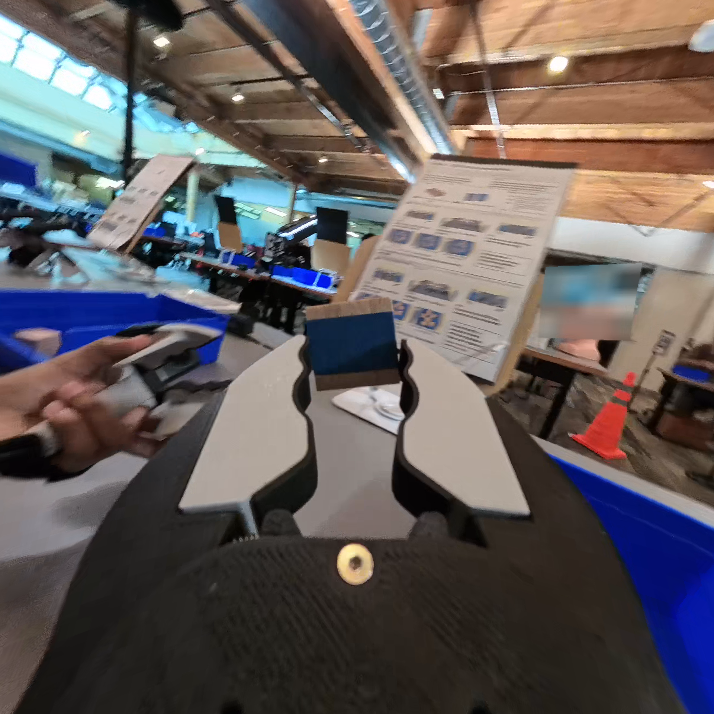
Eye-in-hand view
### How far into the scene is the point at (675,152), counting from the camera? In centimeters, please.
Approximately 384.6 cm.

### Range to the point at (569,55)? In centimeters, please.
That's 300.7 cm.

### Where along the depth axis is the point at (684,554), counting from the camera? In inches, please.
It's about 11.9 in away.

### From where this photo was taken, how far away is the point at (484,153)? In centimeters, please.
Roughly 491.7 cm.

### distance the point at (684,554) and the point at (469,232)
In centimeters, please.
approx 49.8 cm

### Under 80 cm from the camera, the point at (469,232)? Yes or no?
yes

